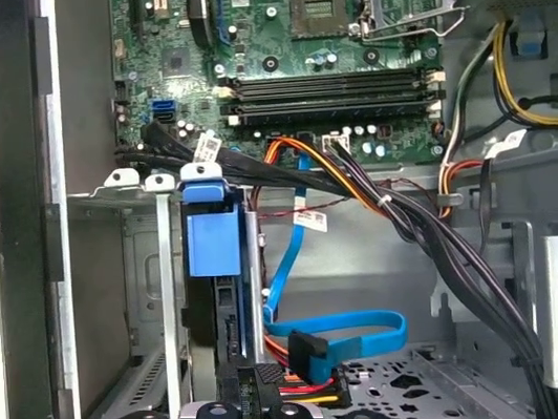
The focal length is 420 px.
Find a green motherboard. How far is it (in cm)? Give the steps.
Location: (247, 54)
Edge pixels: (113, 65), (440, 65)
Span in pixels = 440 − 113 = 327 px
True span ≈ 24.5 cm
Distance from the camera = focal length × true span / span in pixels = 420 × 24.5 / 327 = 31.5 cm
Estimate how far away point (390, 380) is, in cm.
28.2
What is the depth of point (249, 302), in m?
0.18
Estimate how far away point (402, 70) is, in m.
0.30
